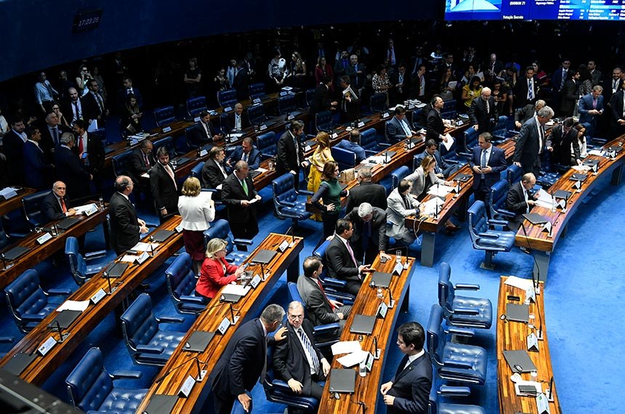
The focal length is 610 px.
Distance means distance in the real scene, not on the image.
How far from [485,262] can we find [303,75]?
9.03 m

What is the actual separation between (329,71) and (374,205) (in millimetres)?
8441

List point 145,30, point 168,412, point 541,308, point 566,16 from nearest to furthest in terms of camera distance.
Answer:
1. point 168,412
2. point 541,308
3. point 145,30
4. point 566,16

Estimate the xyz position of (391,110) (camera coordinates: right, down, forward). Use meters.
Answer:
(1.88, -2.32, 14.56)

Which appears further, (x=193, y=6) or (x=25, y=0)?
(x=193, y=6)

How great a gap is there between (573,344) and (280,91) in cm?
1022

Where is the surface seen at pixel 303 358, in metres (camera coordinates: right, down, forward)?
(-0.08, 1.37, 5.53)

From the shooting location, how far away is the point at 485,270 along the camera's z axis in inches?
349

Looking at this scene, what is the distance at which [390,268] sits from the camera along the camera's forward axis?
738 cm

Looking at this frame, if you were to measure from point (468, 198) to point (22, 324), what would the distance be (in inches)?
279

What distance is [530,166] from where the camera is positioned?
34.4ft

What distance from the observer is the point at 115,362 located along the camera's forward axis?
270 inches

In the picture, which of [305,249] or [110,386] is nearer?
[110,386]

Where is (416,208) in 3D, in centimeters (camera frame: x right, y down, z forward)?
(149, 3, 870)

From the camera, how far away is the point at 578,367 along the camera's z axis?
6805 millimetres

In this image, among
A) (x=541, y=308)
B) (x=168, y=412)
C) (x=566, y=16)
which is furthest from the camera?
(x=566, y=16)

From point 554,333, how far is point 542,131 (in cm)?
419

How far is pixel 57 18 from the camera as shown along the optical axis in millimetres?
10344

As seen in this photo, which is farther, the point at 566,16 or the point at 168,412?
the point at 566,16

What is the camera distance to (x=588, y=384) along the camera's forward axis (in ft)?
21.5

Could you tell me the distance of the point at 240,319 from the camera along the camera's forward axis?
6.34 m

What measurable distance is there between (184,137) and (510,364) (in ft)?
33.0

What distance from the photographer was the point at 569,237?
991 cm
